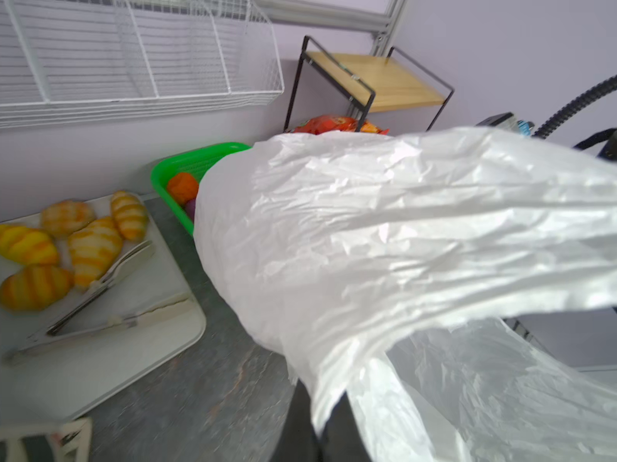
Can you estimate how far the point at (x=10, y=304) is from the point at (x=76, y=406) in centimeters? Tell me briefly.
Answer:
About 18.4cm.
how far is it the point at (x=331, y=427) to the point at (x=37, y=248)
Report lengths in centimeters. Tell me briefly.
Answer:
Around 62.8cm, point to point.
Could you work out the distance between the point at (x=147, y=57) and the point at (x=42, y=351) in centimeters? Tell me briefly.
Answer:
Around 47.3cm.
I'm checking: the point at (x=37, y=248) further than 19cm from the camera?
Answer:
Yes
